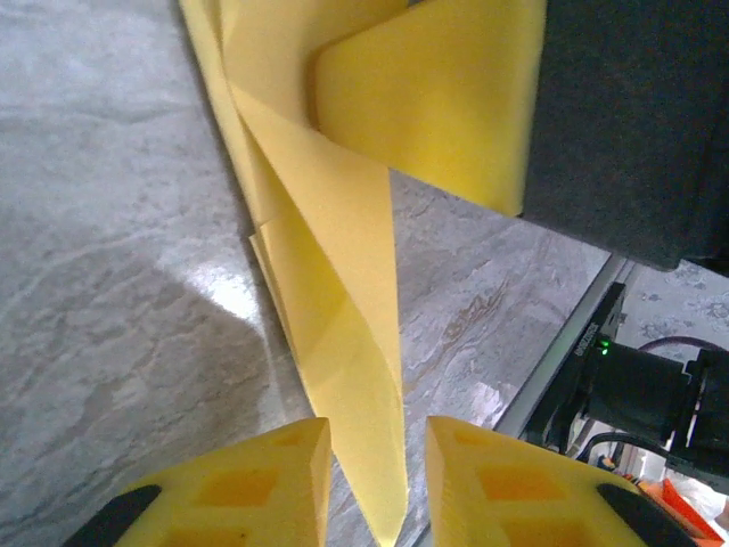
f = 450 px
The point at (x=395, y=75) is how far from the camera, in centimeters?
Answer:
6.9 centimeters
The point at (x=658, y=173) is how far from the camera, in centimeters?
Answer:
6.5 centimeters
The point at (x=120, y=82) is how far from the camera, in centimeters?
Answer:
5.8 centimeters
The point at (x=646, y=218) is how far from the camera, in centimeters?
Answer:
6.8 centimeters
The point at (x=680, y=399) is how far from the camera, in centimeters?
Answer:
29.5 centimeters
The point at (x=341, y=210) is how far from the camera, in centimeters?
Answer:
9.2 centimeters
